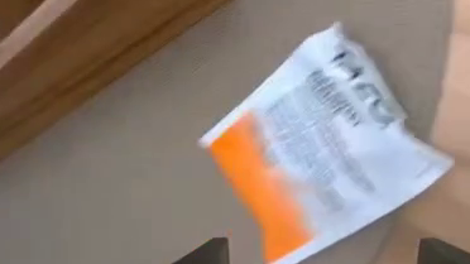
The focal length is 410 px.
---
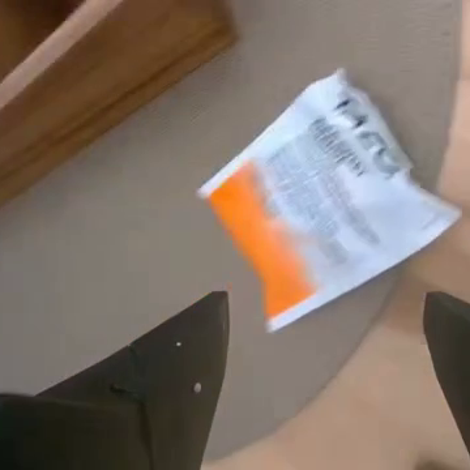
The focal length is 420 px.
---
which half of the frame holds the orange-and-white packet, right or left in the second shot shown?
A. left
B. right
B
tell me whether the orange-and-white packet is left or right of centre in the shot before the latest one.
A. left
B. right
B
